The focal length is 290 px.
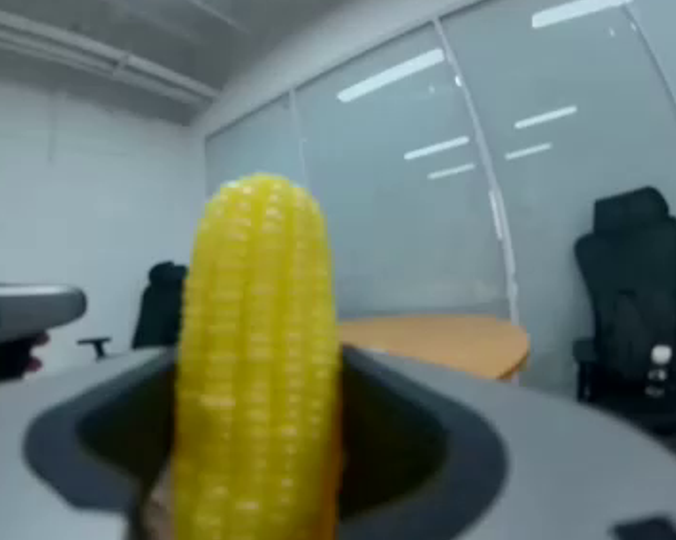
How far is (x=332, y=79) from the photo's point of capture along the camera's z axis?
1736mm

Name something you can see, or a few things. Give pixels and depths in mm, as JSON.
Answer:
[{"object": "corn", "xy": [257, 416], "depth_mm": 89}]

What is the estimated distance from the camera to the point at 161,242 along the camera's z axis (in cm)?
217.6

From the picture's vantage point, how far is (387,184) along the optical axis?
5.495 ft

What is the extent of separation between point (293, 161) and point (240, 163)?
572 millimetres

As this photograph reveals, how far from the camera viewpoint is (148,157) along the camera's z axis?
6.823 feet

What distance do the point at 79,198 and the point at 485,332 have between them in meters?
2.65

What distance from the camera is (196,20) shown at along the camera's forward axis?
1.96 m

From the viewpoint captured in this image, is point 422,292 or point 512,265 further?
point 422,292

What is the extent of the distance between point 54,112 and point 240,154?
165.3 centimetres

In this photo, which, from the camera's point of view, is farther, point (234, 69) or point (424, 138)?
point (234, 69)

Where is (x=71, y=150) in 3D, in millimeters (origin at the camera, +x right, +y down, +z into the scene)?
(-2044, -878, 1494)

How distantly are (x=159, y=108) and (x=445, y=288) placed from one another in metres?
2.91

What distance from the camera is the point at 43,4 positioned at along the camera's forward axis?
3.004 ft

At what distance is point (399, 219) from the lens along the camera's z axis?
1675 mm

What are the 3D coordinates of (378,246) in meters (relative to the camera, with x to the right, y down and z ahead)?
(0.238, -0.137, 1.749)

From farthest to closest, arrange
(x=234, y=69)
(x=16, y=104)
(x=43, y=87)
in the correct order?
(x=234, y=69) > (x=43, y=87) > (x=16, y=104)

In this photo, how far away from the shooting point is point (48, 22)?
3.334ft
